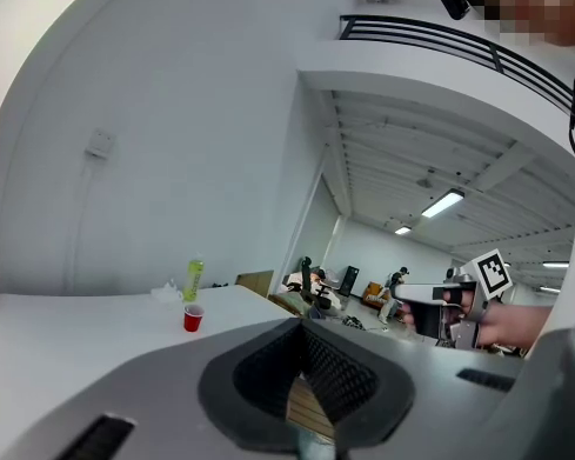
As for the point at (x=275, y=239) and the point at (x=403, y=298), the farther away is the point at (x=275, y=239).
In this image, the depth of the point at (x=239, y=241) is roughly 123 cm.
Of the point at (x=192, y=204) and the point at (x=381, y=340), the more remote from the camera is the point at (x=192, y=204).
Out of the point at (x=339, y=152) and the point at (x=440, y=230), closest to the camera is the point at (x=339, y=152).
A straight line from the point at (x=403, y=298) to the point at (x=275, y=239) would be 153 cm long.
